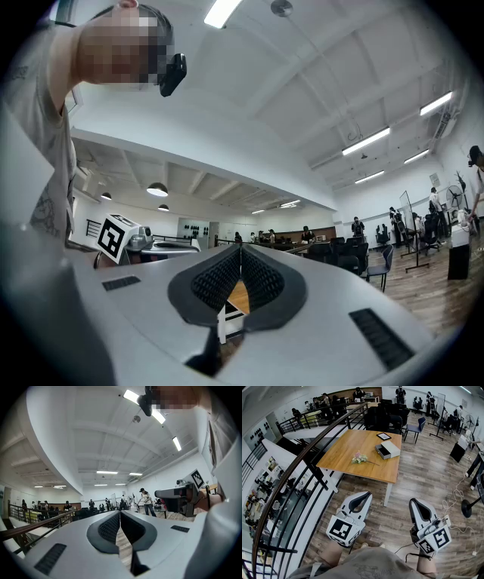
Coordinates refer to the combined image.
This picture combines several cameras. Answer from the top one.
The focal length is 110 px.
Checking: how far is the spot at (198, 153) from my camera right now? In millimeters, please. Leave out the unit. 1347
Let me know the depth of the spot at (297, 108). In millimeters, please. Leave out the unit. 2098
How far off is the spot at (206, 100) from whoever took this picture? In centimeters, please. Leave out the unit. 174.8
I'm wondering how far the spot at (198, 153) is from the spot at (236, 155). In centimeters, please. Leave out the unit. 59.2
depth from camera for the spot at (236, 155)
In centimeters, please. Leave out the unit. 172.0
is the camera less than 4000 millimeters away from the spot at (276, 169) Yep
